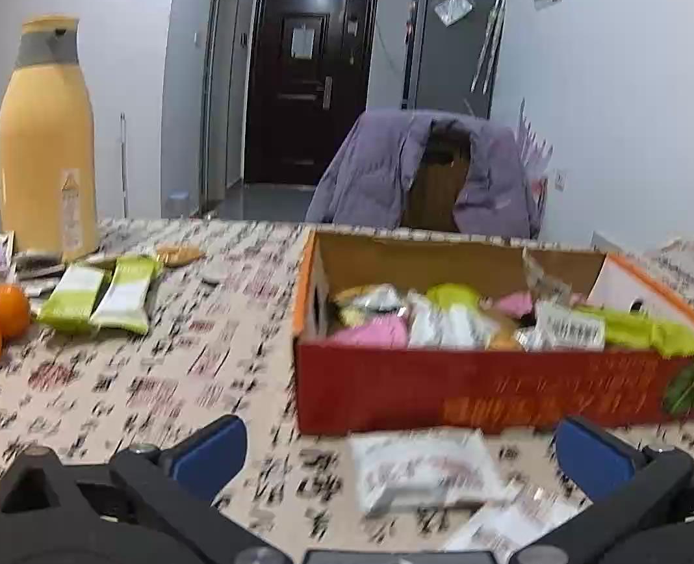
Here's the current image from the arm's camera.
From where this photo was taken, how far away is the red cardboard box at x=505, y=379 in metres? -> 0.277
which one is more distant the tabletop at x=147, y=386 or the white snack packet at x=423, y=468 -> tabletop
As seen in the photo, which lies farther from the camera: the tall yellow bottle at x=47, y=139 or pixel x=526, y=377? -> tall yellow bottle at x=47, y=139
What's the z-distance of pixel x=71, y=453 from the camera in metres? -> 0.253
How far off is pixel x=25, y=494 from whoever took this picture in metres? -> 0.072
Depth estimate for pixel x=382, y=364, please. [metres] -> 0.271
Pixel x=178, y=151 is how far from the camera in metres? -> 2.939
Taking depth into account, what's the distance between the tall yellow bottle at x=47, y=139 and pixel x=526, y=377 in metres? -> 0.559
